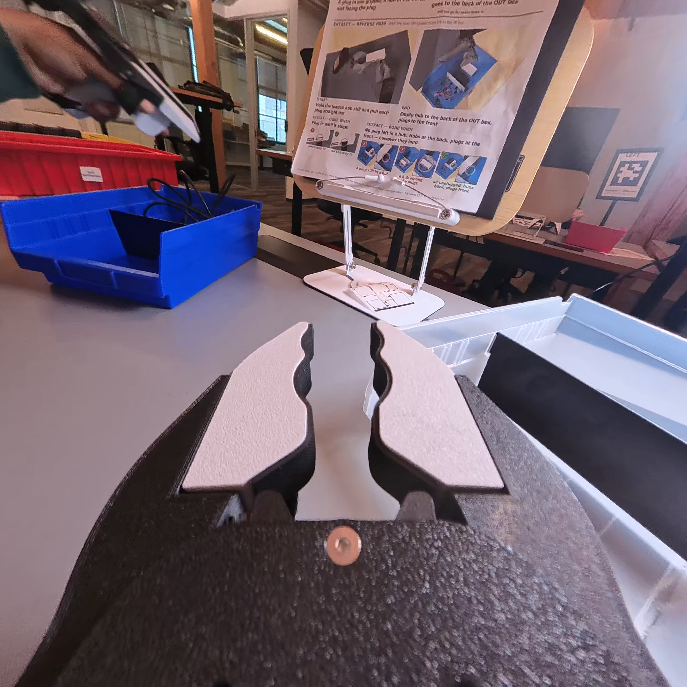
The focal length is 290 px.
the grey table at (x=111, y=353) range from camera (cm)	30.2
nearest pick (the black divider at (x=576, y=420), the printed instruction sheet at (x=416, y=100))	black divider
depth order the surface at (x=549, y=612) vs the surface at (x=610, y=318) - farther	surface at (x=610, y=318)
